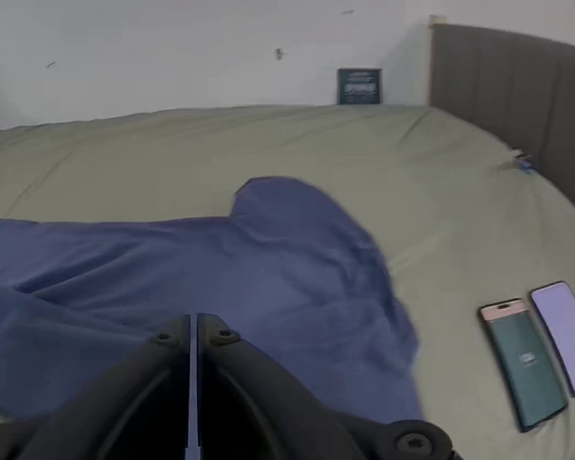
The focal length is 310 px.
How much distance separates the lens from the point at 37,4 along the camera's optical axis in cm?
76.3

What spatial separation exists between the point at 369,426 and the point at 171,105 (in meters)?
1.276

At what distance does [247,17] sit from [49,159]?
2.759 feet

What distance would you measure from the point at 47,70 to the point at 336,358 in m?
1.490

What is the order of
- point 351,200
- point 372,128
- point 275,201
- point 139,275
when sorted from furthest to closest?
point 372,128 > point 351,200 > point 275,201 > point 139,275

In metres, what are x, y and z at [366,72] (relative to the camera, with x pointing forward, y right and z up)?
(1.106, 0.337, 0.582)

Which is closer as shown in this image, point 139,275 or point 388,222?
point 139,275

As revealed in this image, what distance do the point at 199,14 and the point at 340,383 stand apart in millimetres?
1180

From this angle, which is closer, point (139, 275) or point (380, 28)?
point (139, 275)

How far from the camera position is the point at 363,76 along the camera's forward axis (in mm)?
1114

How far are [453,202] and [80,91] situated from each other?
137.8 centimetres

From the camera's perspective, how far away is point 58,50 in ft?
2.975

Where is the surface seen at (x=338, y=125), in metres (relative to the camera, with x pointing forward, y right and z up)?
(0.847, 0.152, 0.284)

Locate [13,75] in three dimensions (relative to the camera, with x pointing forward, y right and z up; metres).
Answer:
(0.923, -1.234, 0.709)

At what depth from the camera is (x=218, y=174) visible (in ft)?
1.967

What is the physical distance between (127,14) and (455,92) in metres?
1.207

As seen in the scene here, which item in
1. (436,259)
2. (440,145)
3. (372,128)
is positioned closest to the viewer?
(436,259)

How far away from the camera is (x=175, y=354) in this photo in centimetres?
8.4

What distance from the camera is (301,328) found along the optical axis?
32.5cm

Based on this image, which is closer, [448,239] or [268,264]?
[268,264]

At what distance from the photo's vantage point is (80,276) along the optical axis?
13.26 inches

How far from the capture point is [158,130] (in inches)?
32.99

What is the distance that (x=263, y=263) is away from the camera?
0.399 metres
